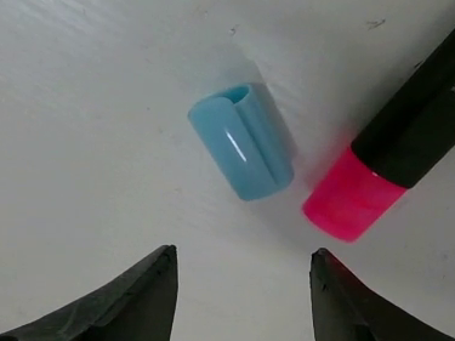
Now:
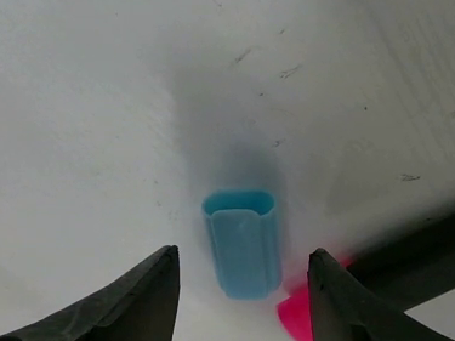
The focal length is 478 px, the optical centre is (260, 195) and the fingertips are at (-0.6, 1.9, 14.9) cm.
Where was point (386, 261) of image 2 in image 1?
[383, 121]
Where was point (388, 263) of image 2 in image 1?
[386, 123]
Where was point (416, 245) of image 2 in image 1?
[408, 94]
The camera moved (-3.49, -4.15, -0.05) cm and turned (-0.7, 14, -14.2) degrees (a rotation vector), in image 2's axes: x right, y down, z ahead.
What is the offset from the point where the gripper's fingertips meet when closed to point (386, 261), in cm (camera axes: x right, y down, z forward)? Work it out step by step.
In image 1: (383, 121)
Lens distortion: small
Corrected for the turn = (383, 121) rotated by (0.7, -14, 14.2) degrees = (279, 135)
Disparity in y = 135 − 261 = -126 px
Pixels from centre = 135 − 195 = -60 px
Depth = (focal length × move down − pixels from centre × move ahead) / disparity = (478 × (-4.15) − (-60) × (-0.05)) / (-126) = (-1983.7 − 3) / (-126) = -1986.7 / (-126) = 15.8 cm
Right of the camera = (x − centre x) × depth / focal length = (386 − 260) × 15.8 / 478 = 4.2 cm
Down from the camera = (y − centre y) × depth / focal length = (261 − 195) × 15.8 / 478 = 2.2 cm
Offset = (right, down, depth) − fingertips = (4.2, 2.2, 15.8) − (-0.6, 1.9, 14.9) = (4.8, 0.3, 0.9) cm
Would the fingertips close on that exact spot? maybe
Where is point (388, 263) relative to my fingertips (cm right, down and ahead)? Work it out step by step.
In image 1: (386, 123)
Lens distortion: small
Corrected for the turn = (386, 123) rotated by (0.7, -14, 14.2) degrees = (282, 138)
Disparity in y = 138 − 263 = -125 px
Pixels from centre = 138 − 195 = -57 px
Depth = (focal length × move down − pixels from centre × move ahead) / disparity = (478 × (-4.15) − (-57) × (-0.05)) / (-125) = (-1983.7 − 2.85) / (-125) = -1986.55 / (-125) = 15.9 cm
Right of the camera = (x − centre x) × depth / focal length = (388 − 260) × 15.9 / 478 = 4.3 cm
Down from the camera = (y − centre y) × depth / focal length = (263 − 195) × 15.9 / 478 = 2.3 cm
Offset = (right, down, depth) − fingertips = (4.3, 2.3, 15.9) − (-0.6, 1.9, 14.9) = (4.9, 0.4, 1.0) cm
Would the fingertips close on that exact spot? maybe
